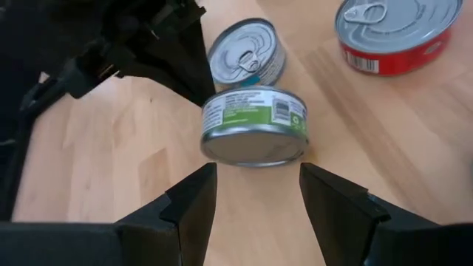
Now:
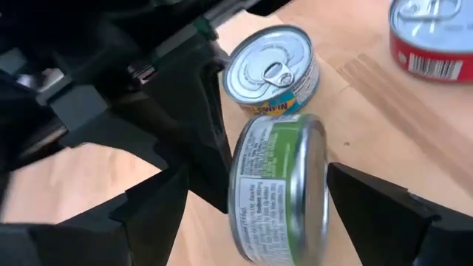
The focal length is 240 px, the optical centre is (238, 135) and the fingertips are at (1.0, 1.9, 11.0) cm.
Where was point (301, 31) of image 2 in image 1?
[270, 25]
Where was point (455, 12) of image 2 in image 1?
[381, 19]
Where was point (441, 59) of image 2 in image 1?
[365, 57]
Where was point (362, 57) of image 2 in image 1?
[319, 49]
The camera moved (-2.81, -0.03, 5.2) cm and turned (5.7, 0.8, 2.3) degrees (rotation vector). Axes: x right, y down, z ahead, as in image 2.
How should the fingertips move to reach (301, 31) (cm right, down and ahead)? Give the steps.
Same point in image 1: (270, 25)
Lens distortion: small
Without the rotation = (270, 25) rotated by (-5.7, -0.8, -2.3) degrees = (262, 52)
Shift in x = 262 - 301 = -39 px
Pixels from centre = 262 - 238 = 24 px
Depth = (focal length × move right - pixels from centre × move ahead) / shift = (240 × (-2.81) - 24 × 5.2) / (-39) = (-674.4 - 124.8) / (-39) = -799.2 / (-39) = 20.5 cm
Right of the camera = (x - centre x) × depth / focal length = (301 - 238) × 20.5 / 240 = 5.4 cm
Down from the camera = (y - centre y) × depth / focal length = (31 - 135) × 20.5 / 240 = -8.9 cm
Offset = (right, down, depth) - fingertips = (5.4, -8.9, 20.5) - (1.0, 1.9, 11.0) = (4.4, -10.8, 9.5) cm
Is that point where the fingertips would close? no
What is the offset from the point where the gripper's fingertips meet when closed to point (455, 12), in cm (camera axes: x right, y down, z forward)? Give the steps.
Same point in image 1: (381, 19)
Lens distortion: small
Without the rotation = (381, 19) rotated by (-5.7, -0.8, -2.3) degrees = (367, 43)
Shift in x = 367 - 455 = -88 px
Pixels from centre = 367 - 238 = 129 px
Depth = (focal length × move right - pixels from centre × move ahead) / shift = (240 × (-2.81) - 129 × 5.2) / (-88) = (-674.4 - 670.8) / (-88) = -1345.2 / (-88) = 15.3 cm
Right of the camera ≈ 14.0 cm
Down from the camera ≈ -8.0 cm
Offset = (right, down, depth) - fingertips = (14.0, -8.0, 15.3) - (1.0, 1.9, 11.0) = (13.0, -9.9, 4.3) cm
Is that point where the fingertips would close? no
